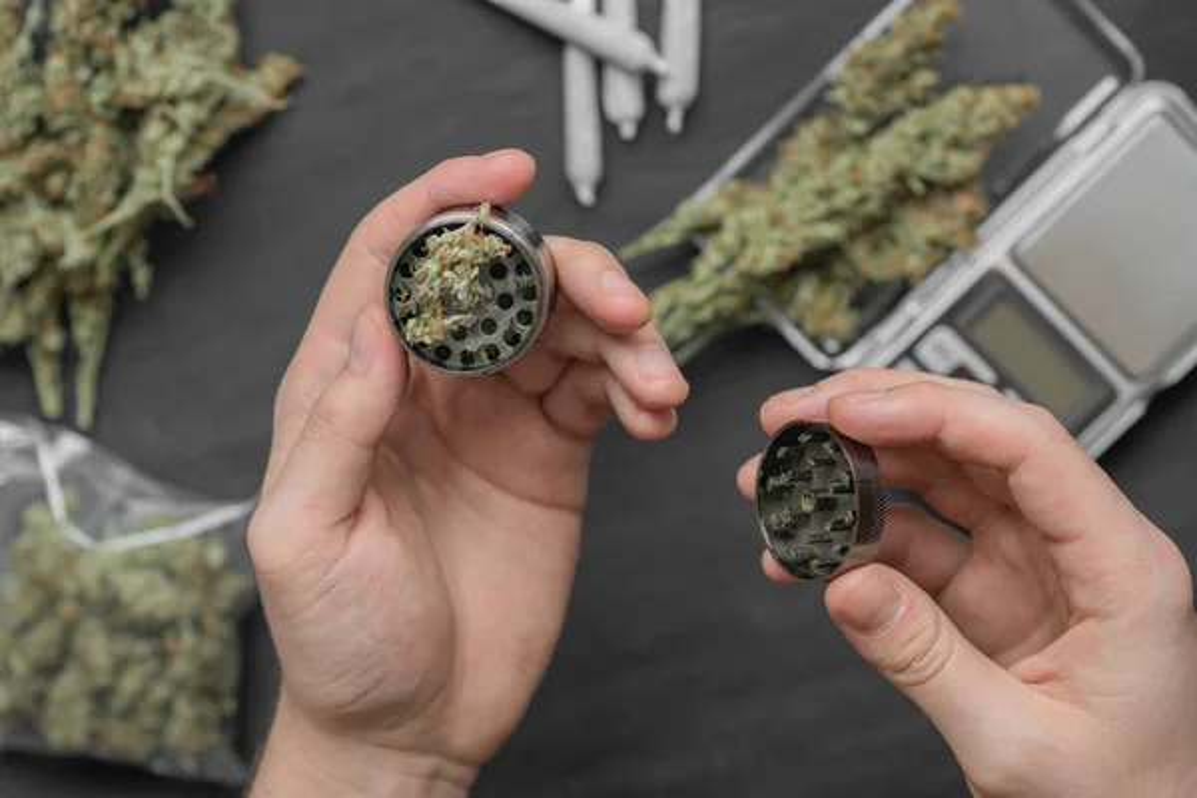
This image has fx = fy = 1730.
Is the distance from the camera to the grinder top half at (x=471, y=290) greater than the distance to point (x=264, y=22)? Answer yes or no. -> no
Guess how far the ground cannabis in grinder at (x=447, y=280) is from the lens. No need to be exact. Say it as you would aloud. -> forty-one centimetres
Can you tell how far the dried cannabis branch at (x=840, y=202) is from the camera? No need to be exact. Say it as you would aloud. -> fifty-one centimetres
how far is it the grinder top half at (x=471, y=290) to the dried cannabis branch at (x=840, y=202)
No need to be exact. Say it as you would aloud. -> fifteen centimetres
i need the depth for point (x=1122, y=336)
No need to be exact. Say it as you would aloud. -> fifty-three centimetres
